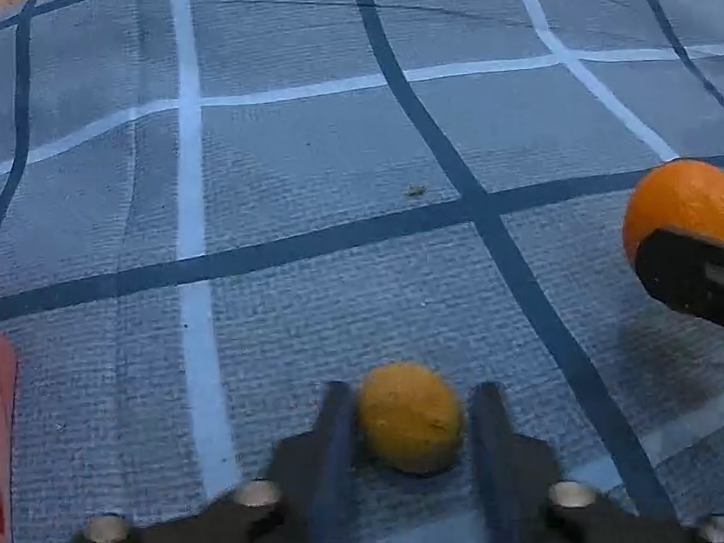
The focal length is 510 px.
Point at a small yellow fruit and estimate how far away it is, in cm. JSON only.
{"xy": [411, 429], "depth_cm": 10.9}
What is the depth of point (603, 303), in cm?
15.9
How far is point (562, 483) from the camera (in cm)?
7.9
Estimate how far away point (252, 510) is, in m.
0.073
